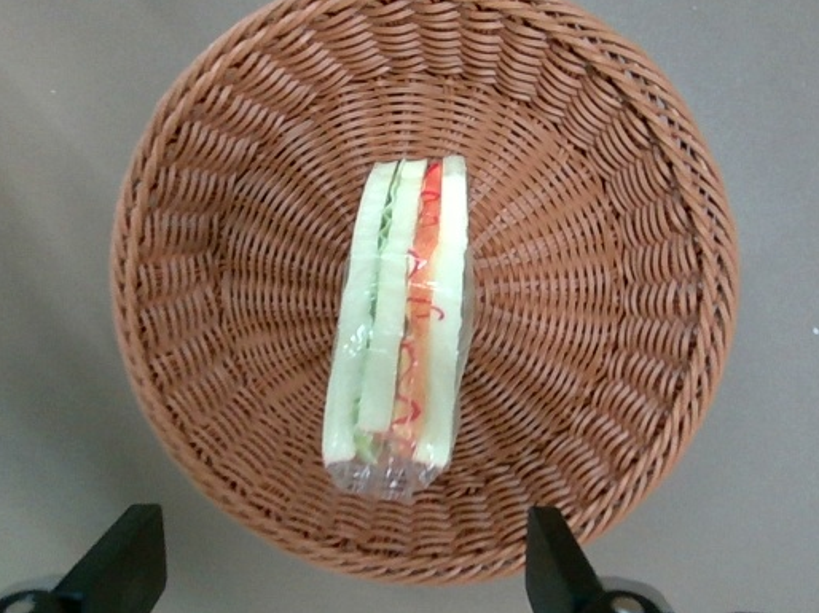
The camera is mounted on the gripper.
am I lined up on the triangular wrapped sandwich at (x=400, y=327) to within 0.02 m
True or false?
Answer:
false
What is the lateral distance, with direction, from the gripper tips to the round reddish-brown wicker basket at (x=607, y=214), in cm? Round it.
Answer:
right by 12
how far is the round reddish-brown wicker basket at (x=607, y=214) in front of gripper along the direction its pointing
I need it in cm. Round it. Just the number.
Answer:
16
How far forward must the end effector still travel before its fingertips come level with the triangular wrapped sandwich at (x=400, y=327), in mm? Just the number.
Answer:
85
